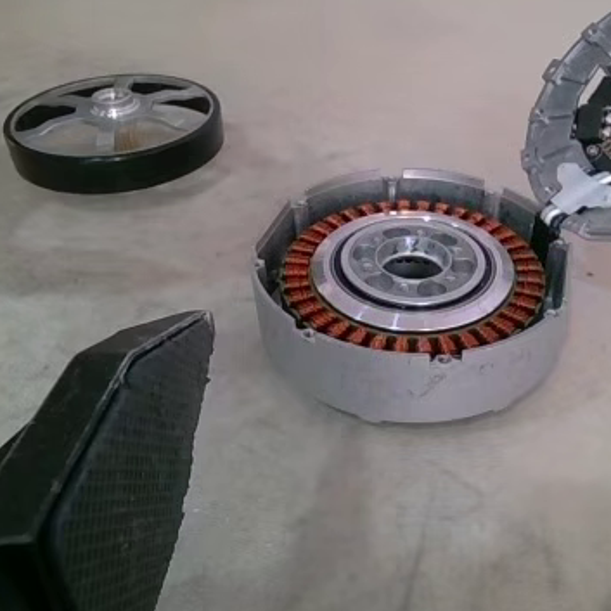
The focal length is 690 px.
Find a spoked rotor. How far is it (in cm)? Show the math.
Location: (113, 134)
Opposite edges: (7, 147), (220, 121)
Apparent size = sqrt((220 - 7)**2 + (147 - 121)**2) = 215 px
True size ~ 8.3 cm
Distance = focal length * true size / apparent size = 690 * 8.3 / 215 = 26.6 cm
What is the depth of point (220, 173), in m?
0.281
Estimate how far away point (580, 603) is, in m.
0.135
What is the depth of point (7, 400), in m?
0.178
